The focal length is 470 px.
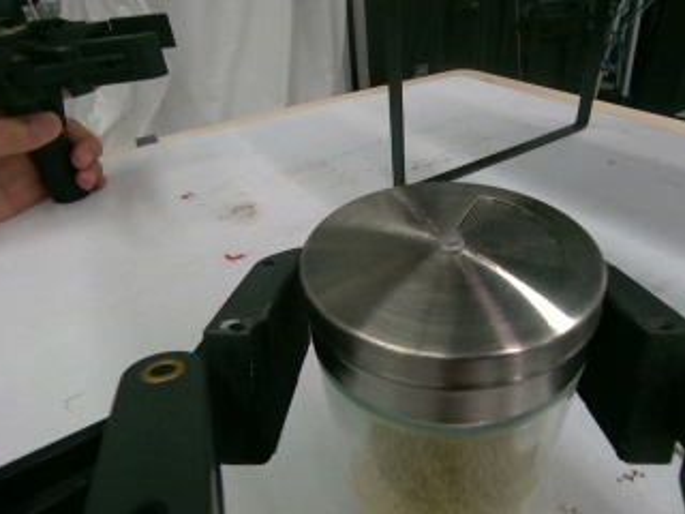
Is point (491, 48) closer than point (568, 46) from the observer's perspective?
Yes

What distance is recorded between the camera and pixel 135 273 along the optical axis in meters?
0.263

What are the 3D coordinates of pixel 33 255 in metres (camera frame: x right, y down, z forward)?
(-0.180, -0.001, 0.289)

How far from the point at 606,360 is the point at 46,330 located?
0.240 m

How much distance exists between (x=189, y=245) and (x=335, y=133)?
0.623 ft

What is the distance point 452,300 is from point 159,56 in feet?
0.863

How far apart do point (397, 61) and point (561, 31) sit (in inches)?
72.23

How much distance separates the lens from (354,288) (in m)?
0.076

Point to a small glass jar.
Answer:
(452, 275)

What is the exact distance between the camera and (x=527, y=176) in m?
0.316

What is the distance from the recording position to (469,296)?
72mm

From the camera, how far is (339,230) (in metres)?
0.091

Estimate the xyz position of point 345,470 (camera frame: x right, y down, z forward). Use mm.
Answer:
(1, 70, 154)

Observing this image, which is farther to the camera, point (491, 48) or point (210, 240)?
point (491, 48)

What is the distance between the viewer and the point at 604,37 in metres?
0.342

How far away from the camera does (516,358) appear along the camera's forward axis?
0.063 m

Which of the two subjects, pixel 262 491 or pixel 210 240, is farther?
pixel 210 240

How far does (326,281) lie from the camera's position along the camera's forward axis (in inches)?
3.08
